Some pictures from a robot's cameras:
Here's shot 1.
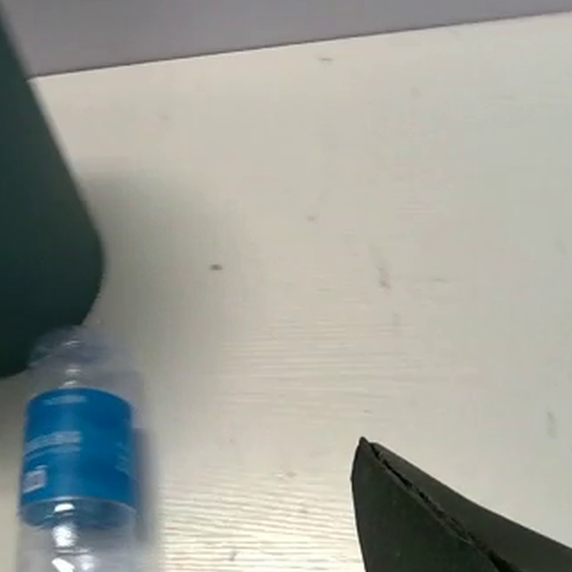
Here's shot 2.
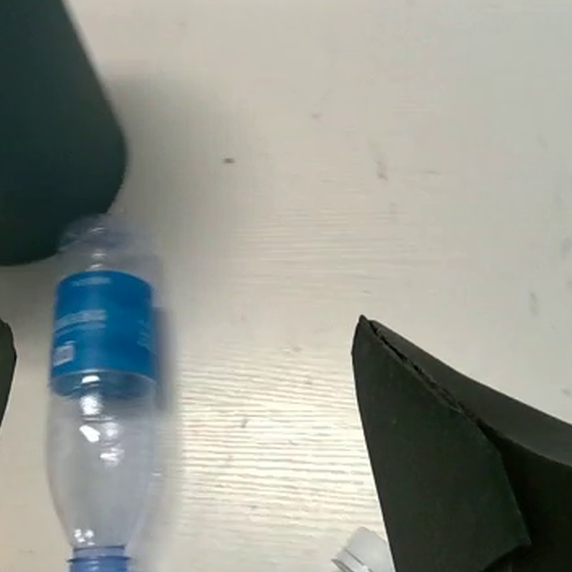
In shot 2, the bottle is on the left.
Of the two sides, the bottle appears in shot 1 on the left.
